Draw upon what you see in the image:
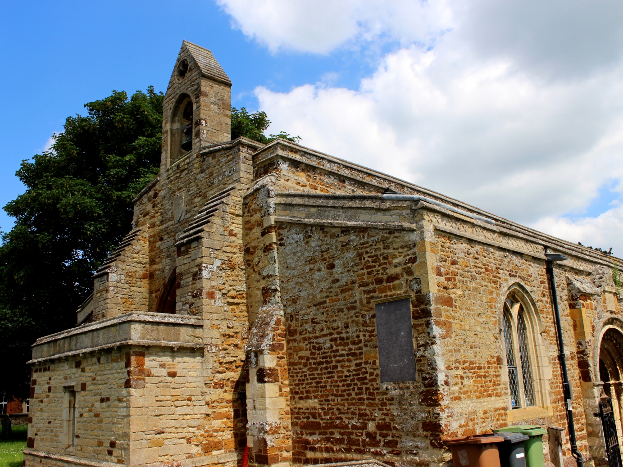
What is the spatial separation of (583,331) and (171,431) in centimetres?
976

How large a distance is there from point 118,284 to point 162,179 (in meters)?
3.50

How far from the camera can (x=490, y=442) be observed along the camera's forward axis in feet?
26.6

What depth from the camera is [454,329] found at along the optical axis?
30.1ft

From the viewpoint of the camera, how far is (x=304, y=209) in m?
11.2

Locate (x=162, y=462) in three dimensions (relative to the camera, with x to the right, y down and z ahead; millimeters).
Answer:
(-2740, 4216, 9487)

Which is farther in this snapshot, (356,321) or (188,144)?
(188,144)

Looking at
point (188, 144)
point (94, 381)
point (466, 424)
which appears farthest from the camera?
point (188, 144)

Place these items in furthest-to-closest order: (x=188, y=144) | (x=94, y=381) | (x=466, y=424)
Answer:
1. (x=188, y=144)
2. (x=94, y=381)
3. (x=466, y=424)

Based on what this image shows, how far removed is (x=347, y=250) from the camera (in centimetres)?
1021

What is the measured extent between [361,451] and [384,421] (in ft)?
2.65

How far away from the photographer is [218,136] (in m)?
14.7

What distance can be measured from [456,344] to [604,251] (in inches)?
830

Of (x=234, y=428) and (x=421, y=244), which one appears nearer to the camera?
(x=421, y=244)

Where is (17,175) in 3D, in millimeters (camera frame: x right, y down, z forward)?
(-13295, -2611, 23156)

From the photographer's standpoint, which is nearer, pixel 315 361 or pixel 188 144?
pixel 315 361

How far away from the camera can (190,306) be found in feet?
37.3

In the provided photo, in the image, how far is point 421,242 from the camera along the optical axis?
357 inches

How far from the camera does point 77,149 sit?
22.8m

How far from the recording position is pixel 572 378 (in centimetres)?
1235

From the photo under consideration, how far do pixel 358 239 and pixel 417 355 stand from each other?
2.45m

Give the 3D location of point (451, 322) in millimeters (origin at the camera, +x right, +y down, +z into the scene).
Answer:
(2450, 1561, 9129)

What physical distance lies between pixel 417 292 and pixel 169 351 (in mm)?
4926
